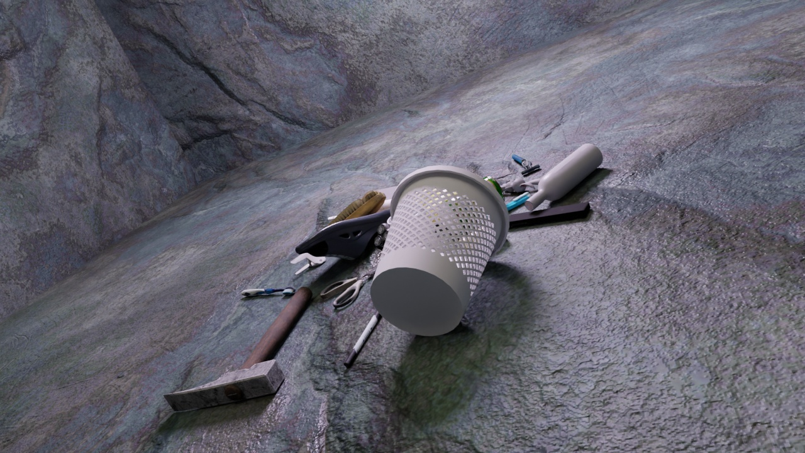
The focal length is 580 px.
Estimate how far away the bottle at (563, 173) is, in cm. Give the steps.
Opposite edges: (525, 208), (598, 148)
Actual size across the view: about 17.4 cm
Size in the image = sqrt((598 - 525)^2 + (208 - 148)^2) = 94 px
Distance = focal length * actual size / size in the image = 580 * 17.4 / 94 = 107.4 cm
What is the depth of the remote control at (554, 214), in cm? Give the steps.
Opposite edges: (509, 222), (589, 209)
Actual size across the view: about 14.2 cm
Size in the image = sqrt((589 - 509)^2 + (222 - 209)^2) = 81 px
Distance = focal length * actual size / size in the image = 580 * 14.2 / 81 = 101.7 cm
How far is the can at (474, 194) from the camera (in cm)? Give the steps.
Opposite edges: (441, 174), (505, 234)
Actual size across the view: about 17.2 cm
Size in the image = sqrt((505 - 441)^2 + (234 - 174)^2) = 88 px
Distance = focal length * actual size / size in the image = 580 * 17.2 / 88 = 113.4 cm
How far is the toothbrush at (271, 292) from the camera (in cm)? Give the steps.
Opposite edges: (240, 293), (295, 291)
Actual size across the view: about 12.1 cm
Size in the image = sqrt((295 - 240)^2 + (293 - 291)^2) = 55 px
Distance = focal length * actual size / size in the image = 580 * 12.1 / 55 = 127.6 cm
